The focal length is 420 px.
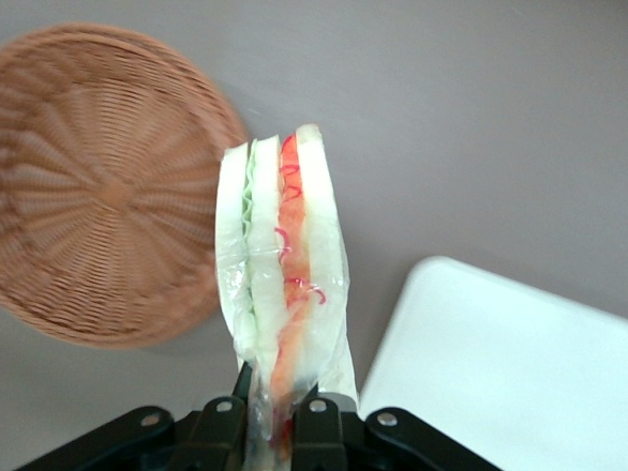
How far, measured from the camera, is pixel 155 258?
425mm

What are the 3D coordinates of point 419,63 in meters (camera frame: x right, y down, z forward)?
(0.103, -0.168, 0.405)

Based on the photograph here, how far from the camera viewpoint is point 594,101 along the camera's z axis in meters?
0.410

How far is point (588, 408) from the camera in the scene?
0.466m

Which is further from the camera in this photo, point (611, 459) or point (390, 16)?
point (611, 459)

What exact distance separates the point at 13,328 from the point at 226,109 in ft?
1.137

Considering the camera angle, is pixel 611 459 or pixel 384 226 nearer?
pixel 384 226

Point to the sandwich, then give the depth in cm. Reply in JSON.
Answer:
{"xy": [280, 268], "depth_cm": 15.4}

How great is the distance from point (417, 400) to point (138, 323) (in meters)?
0.312

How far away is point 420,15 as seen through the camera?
1.305 ft

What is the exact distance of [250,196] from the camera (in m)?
0.179

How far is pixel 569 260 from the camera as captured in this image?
43.8cm

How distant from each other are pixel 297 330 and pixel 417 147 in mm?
324

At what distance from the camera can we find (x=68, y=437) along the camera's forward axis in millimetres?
478

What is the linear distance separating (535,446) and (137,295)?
1.569ft

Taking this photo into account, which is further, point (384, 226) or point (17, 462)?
point (17, 462)

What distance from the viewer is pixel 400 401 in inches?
18.35

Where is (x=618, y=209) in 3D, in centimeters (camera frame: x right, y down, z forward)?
(31.7, -2.7, 42.9)
